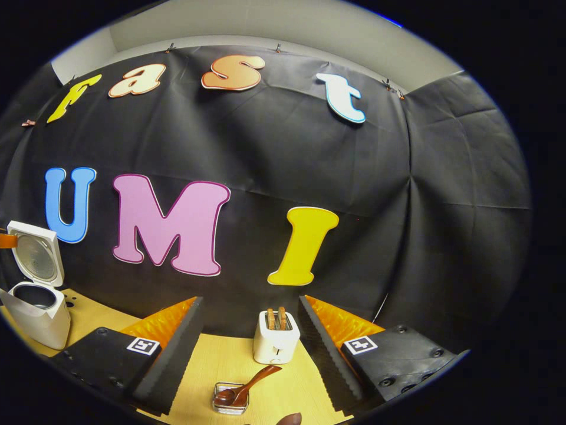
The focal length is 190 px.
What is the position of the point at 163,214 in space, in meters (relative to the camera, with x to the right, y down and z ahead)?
(-0.328, 0.005, 0.445)

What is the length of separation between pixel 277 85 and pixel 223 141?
30.9 centimetres

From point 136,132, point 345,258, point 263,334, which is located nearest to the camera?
point 136,132

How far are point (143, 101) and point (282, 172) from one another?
1.719 ft

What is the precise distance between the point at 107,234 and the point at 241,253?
1.421ft

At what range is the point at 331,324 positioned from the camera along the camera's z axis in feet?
0.307

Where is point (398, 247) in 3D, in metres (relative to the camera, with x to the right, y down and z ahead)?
(0.484, 0.153, 0.659)

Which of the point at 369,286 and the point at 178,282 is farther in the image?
the point at 369,286

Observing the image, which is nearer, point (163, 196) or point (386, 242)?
point (163, 196)

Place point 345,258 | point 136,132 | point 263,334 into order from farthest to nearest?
point 345,258 → point 263,334 → point 136,132

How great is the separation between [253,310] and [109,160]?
0.730 m

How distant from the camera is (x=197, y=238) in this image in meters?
0.483

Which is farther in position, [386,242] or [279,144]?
[386,242]

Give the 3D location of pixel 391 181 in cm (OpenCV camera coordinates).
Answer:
(41.9, -13.2, 63.0)

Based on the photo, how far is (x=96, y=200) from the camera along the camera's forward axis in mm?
358

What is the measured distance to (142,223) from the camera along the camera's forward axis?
428 mm

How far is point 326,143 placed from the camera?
551 millimetres

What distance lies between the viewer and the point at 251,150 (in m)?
0.498

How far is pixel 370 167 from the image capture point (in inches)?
23.69

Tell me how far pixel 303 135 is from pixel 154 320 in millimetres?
586

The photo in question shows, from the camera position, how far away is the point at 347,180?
0.577 meters

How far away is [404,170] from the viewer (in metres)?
0.650

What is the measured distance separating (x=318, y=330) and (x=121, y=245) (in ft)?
1.954
